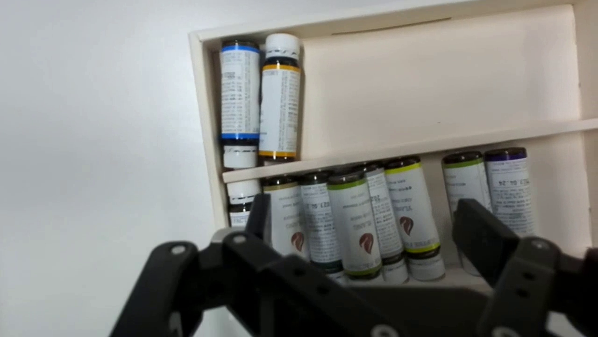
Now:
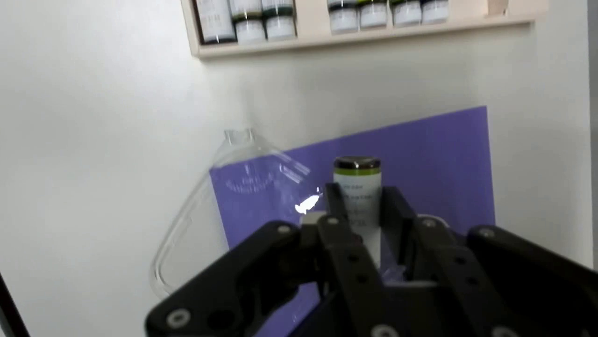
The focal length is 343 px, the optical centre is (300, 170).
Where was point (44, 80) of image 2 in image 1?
[67, 316]
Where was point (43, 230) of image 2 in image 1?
out of view
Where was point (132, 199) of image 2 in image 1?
out of view
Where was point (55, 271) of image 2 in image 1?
out of view
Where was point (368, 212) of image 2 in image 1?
moved
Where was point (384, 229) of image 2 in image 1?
on the gripper
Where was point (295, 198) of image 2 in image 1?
out of view
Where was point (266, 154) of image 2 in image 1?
out of view
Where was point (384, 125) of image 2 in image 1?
out of view
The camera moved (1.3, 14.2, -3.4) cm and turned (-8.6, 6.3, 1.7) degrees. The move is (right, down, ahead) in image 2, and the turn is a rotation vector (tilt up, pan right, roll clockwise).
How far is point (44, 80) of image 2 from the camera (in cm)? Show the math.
Same point in image 1: (67, 316)
Lens distortion: small
With the camera's turn undone = (67, 316) rotated by (8.6, -6.3, -1.7) degrees = (26, 275)
Disparity in y = 275 − 80 = 195 px
Pixels from centre = 275 − 170 = 105 px
Depth = (focal length × move down − pixels from centre × move ahead) ÷ disparity = (343 × 14.2 − 105 × (-3.4)) ÷ 195 = (4870.6 − (-357)) ÷ 195 = 5227.6 ÷ 195 = 26.8 cm
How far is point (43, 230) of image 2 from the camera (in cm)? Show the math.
Same point in image 1: out of view, so can't triangulate
Depth by eye ≈ 29.3 cm
